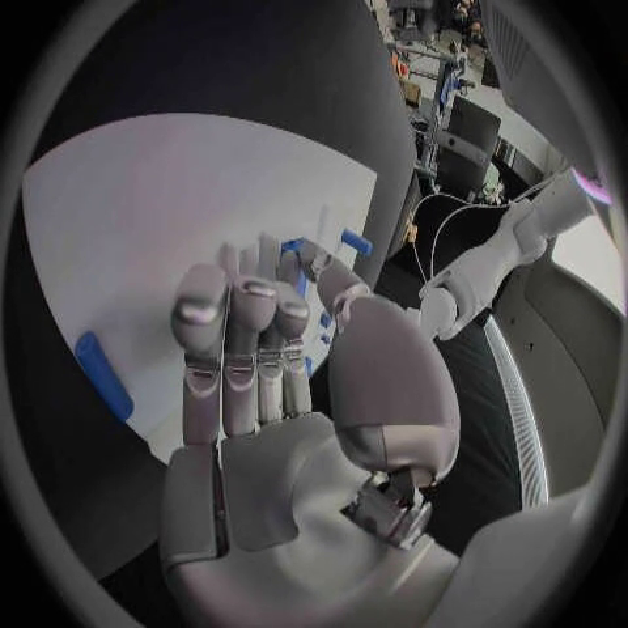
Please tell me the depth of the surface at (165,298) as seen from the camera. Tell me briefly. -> 8.9cm from the camera.
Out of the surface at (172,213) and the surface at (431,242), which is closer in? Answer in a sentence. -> The surface at (172,213) sits closer.
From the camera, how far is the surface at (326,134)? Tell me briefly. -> About 13.6cm.
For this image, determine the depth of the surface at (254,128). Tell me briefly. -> Maybe 8.6cm.
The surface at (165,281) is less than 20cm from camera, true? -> yes
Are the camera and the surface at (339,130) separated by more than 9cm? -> yes
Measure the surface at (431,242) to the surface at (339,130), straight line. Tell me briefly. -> Around 297.2cm, point to point.
